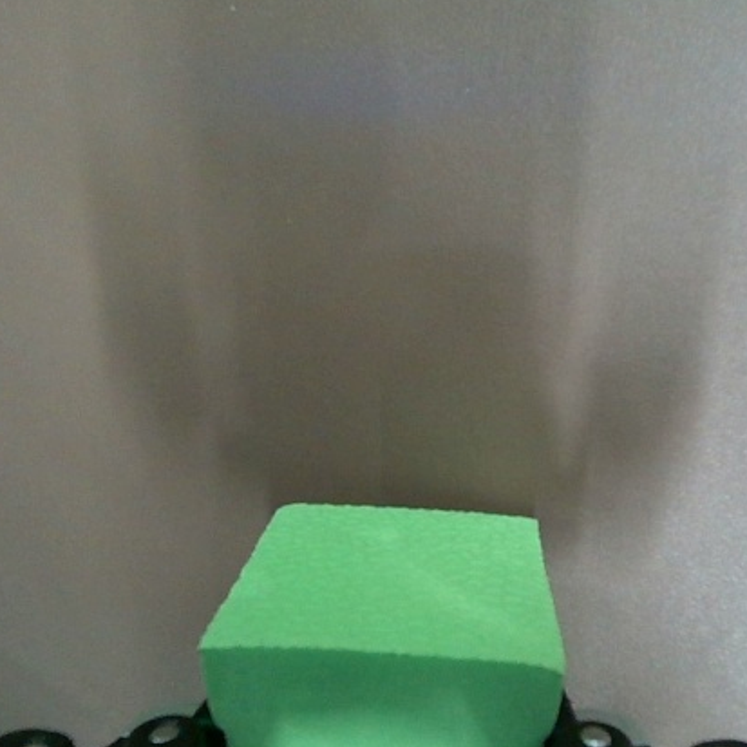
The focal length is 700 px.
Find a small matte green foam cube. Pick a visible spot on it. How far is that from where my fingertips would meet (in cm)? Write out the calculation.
Where the fingertips would meet: at (399, 694), depth ≈ 16.4 cm
Small matte green foam cube: at (384, 642), depth ≈ 11.3 cm
Ahead = object depth - fingertip depth = 11.3 - 16.4 = -5.1 cm
Right of the fingertips ≈ 0.1 cm
Down from the fingertips ≈ -2.8 cm
Straight-line distance = sqrt(ahead^2 + right^2 + down^2) = sqrt((-5.1)^2 + 0.1^2 + (-2.8)^2) = 5.8 cm
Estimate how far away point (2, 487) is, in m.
0.21
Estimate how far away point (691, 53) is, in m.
0.13
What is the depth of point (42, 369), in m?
0.19
